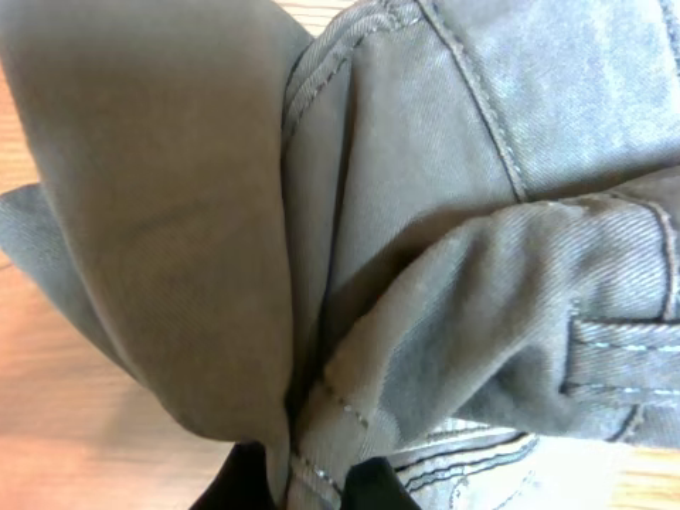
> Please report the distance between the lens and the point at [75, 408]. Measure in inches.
around 9.2 in
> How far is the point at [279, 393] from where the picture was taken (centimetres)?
around 9.7 cm
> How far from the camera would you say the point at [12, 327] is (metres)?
around 0.222 m
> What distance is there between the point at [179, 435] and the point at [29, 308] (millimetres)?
around 102 mm
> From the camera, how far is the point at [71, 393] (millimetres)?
around 231 mm
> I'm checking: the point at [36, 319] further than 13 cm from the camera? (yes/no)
yes
